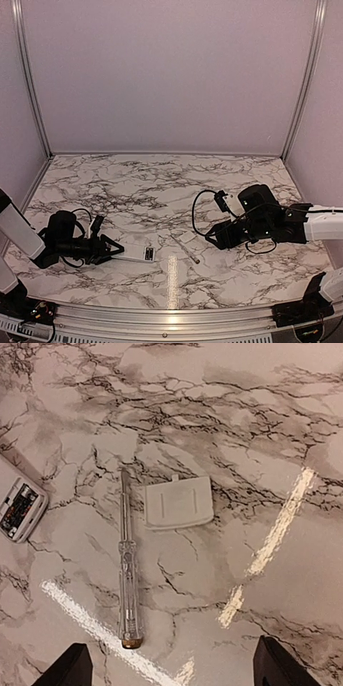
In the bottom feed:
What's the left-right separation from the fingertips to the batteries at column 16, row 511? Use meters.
0.13 m to the left
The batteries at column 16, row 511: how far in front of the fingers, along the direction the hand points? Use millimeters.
147 mm
